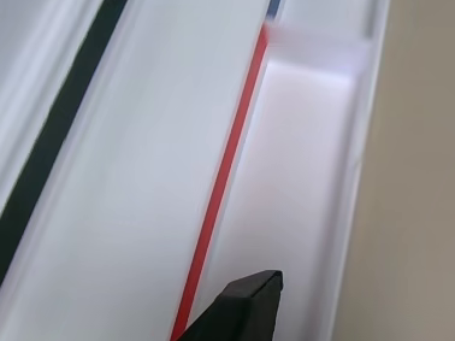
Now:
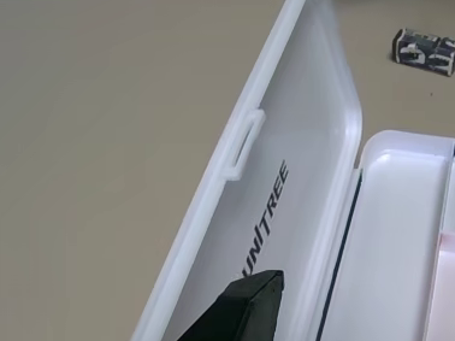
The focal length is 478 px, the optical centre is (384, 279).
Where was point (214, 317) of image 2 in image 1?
on the gripper
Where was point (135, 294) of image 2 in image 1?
out of view
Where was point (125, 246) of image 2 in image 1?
out of view
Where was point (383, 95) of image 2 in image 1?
out of view
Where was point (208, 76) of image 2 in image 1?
out of view
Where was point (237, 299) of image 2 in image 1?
on the gripper
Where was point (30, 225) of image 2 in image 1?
out of view
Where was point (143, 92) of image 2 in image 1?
out of view
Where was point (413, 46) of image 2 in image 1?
out of view
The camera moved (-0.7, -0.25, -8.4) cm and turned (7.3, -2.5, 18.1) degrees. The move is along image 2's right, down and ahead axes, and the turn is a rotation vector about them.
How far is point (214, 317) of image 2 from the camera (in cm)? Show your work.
Match in image 1: it moves with the camera, so can't triangulate
Depth ≈ 9.5 cm
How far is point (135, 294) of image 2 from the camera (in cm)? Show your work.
Match in image 1: out of view, so can't triangulate
Depth ≈ 23.9 cm
